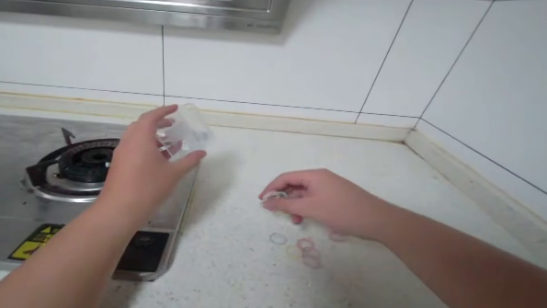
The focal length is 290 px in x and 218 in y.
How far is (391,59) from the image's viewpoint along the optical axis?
608mm

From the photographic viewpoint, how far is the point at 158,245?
12.53 inches

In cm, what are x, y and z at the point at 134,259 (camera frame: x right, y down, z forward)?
(-14.8, 14.8, 29.7)

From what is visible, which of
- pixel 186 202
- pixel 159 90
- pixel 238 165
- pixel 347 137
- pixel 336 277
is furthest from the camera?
pixel 347 137

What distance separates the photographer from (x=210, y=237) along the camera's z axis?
35.8cm

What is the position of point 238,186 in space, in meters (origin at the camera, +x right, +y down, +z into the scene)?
(-0.059, 0.068, 0.461)

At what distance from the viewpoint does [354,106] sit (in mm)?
688

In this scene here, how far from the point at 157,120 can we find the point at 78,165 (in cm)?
24.4

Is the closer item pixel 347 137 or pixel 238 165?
pixel 238 165

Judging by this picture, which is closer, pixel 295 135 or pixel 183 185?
pixel 183 185

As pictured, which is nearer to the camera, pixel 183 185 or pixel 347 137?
pixel 183 185

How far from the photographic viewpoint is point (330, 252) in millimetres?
376

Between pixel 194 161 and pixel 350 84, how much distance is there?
0.475m

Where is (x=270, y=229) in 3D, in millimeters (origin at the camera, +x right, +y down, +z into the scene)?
(-7, 131, 392)

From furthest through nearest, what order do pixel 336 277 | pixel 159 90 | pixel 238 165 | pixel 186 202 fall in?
pixel 159 90, pixel 238 165, pixel 186 202, pixel 336 277

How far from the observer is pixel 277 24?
19.84 inches

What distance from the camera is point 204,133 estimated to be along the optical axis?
57.8 cm

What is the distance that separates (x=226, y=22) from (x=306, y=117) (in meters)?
0.320

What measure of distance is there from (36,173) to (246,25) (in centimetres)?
46.9

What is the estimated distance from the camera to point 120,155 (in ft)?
0.847

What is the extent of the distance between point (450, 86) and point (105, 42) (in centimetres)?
72.8

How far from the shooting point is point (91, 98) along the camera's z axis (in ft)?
1.983

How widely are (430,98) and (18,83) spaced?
939 mm
